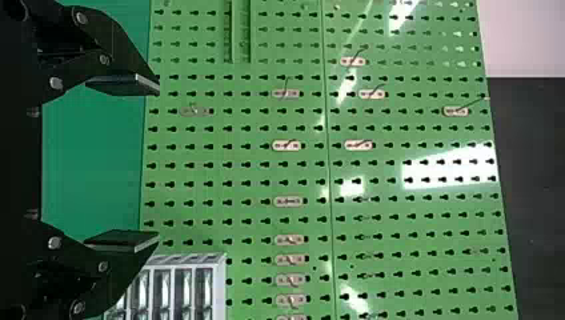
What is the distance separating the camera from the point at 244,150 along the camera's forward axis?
77.7 centimetres

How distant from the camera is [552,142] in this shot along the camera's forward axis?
2.960ft

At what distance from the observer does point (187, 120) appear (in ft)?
2.55

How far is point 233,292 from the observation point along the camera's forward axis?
28.43 inches

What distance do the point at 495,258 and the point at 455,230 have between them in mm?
133

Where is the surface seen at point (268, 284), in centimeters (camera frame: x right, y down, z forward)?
(-3.4, 31.2, 73.0)

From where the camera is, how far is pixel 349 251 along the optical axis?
0.76 meters

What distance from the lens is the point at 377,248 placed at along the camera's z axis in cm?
76.3

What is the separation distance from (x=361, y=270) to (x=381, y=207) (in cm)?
17.4

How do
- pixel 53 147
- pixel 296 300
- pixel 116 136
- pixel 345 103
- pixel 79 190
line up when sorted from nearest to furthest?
pixel 53 147 < pixel 79 190 < pixel 116 136 < pixel 296 300 < pixel 345 103

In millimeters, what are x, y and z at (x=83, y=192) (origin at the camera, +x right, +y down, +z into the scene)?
(-350, 54, 503)

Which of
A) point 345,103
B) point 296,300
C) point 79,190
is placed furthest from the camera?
point 345,103

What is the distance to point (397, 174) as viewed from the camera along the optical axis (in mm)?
797

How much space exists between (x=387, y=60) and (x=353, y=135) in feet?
0.83

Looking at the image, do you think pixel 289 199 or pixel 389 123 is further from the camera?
pixel 389 123

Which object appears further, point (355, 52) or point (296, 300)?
point (355, 52)

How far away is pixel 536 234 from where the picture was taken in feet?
2.80

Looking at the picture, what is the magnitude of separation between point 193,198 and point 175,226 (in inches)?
3.31

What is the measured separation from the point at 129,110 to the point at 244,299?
0.54m

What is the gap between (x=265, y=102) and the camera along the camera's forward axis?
0.80m

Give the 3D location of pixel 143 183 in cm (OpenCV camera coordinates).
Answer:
(-36.0, 5.5, 74.5)

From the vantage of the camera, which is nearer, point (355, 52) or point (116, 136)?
point (116, 136)

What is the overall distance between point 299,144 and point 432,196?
397 millimetres
